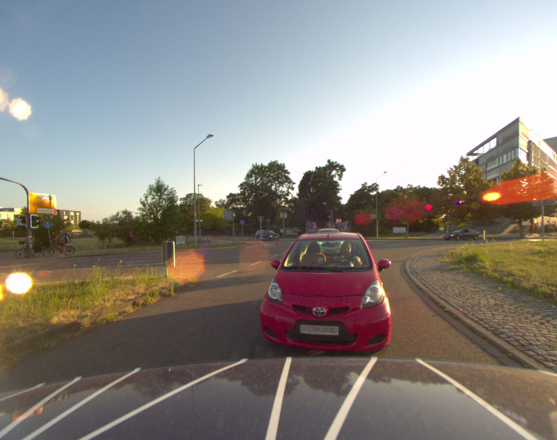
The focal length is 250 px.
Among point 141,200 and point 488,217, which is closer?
point 141,200

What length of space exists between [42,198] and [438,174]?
50.9 meters

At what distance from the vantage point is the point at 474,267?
8121 mm

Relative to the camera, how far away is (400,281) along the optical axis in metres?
7.34

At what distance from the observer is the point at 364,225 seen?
55.9 metres

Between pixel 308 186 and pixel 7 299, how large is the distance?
5071cm

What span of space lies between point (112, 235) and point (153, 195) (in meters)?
5.97

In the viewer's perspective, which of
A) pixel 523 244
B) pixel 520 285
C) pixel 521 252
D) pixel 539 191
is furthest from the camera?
pixel 539 191

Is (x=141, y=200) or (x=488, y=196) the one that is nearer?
(x=141, y=200)

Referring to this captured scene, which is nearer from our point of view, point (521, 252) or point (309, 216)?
point (521, 252)

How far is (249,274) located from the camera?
31.1 ft

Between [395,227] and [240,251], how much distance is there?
177 feet

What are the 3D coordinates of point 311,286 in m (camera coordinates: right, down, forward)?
(0.43, 0.87, 3.23)

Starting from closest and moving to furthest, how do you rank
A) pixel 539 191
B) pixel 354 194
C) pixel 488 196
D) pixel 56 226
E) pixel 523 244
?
pixel 523 244 < pixel 56 226 < pixel 488 196 < pixel 539 191 < pixel 354 194

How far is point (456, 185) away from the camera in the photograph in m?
37.9

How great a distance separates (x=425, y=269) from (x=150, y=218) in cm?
2930

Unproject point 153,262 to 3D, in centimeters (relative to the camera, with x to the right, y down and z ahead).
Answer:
(-696, 243, 1435)

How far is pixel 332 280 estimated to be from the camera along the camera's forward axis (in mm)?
3393

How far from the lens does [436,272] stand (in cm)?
814

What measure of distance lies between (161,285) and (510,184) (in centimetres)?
5139

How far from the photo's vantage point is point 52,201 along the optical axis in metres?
20.1

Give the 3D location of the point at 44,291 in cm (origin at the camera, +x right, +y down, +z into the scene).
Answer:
(-606, 188, 675)

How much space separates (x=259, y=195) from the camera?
220 feet
